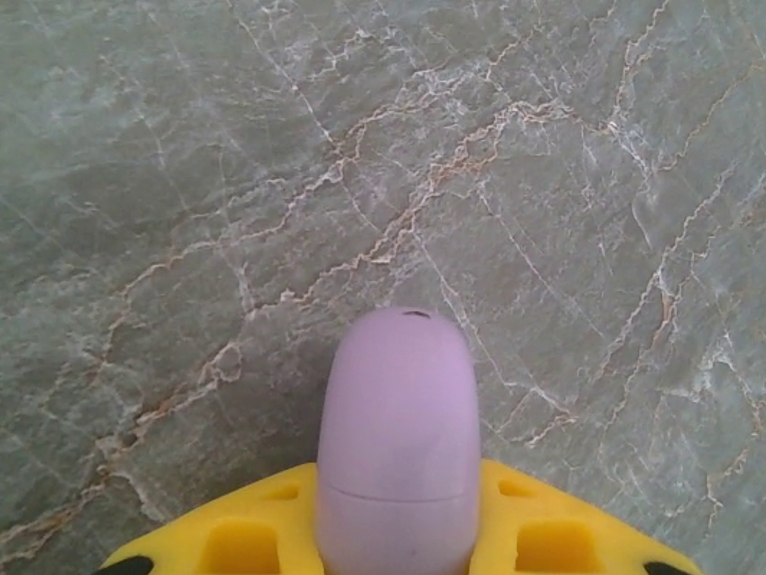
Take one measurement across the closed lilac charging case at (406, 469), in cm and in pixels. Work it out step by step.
Real size ~ 1.9 cm
Opposite edges: (317, 467), (478, 472)
Size in pixels = sqrt((478 - 317)**2 + (472 - 467)**2) = 161 px
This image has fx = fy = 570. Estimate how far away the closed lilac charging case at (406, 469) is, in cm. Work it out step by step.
Depth = focal length * real size / size in pixels = 570 * 1.9 / 161 = 6.7 cm
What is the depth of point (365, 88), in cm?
12.3
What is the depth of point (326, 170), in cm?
11.5
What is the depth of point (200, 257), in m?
0.101
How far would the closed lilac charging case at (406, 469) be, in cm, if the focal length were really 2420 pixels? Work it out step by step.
Depth = focal length * real size / size in pixels = 2420 * 1.9 / 161 = 28.6 cm
